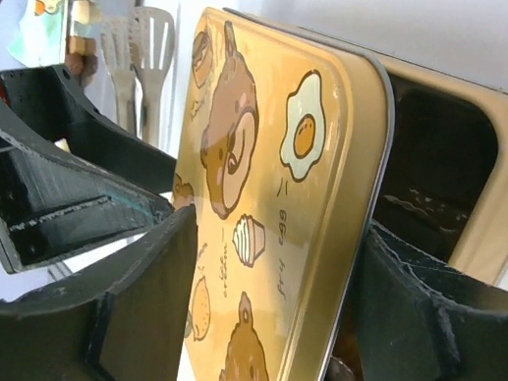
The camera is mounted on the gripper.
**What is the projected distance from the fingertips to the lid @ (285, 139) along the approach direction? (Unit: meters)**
0.013 meters.

